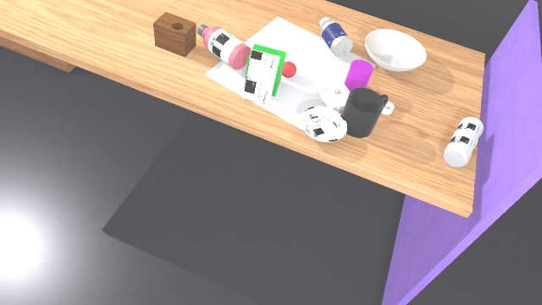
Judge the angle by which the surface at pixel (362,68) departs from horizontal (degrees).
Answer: ~0 degrees.
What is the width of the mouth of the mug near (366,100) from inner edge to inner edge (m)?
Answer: ~0.079 m.
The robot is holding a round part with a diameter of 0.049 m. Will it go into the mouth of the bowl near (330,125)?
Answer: Yes.
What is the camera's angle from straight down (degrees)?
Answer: ~40 degrees.
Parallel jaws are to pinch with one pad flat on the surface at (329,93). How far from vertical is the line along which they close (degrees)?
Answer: ~0 degrees.
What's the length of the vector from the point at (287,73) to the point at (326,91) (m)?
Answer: ~0.104 m.
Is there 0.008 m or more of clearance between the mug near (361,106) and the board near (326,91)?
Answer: Yes.
